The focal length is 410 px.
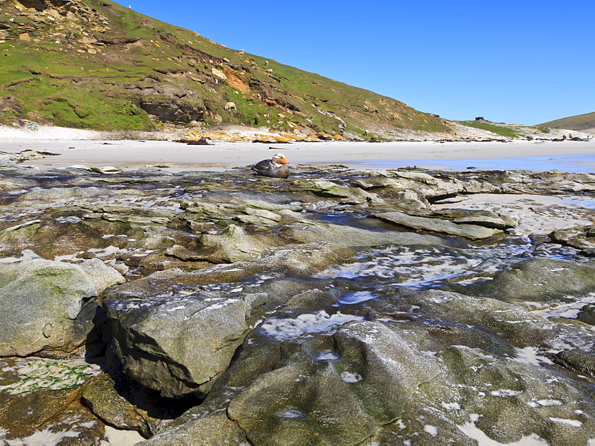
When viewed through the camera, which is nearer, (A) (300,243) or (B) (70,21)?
(A) (300,243)

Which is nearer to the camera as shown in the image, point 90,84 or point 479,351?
point 479,351

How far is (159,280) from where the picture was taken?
5178 mm

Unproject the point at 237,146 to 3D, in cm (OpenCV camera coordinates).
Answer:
(-609, -776, 4212)

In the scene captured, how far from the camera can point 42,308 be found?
424cm

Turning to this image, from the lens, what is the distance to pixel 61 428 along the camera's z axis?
322 centimetres

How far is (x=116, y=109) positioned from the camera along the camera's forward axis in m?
54.4

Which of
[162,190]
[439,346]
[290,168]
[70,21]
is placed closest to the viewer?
[439,346]

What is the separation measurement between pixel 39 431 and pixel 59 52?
76157 millimetres

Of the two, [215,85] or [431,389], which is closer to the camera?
[431,389]

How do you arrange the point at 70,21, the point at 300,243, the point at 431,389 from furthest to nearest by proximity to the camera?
1. the point at 70,21
2. the point at 300,243
3. the point at 431,389

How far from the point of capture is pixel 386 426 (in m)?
2.61

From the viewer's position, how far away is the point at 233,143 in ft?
158

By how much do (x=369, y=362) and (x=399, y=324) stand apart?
34.1 inches

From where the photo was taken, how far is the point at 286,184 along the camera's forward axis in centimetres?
1425

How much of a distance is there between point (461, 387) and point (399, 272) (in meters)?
2.99

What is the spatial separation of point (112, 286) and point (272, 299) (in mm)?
1971

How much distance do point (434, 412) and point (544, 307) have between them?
2.58m

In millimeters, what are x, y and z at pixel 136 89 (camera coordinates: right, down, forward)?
(-23391, -19478, 60638)

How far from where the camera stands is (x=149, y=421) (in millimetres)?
3359

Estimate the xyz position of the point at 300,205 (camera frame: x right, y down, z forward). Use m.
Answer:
(0.09, -0.47, 11.00)

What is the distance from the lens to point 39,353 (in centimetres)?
406

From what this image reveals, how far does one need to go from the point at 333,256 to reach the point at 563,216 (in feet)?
20.8
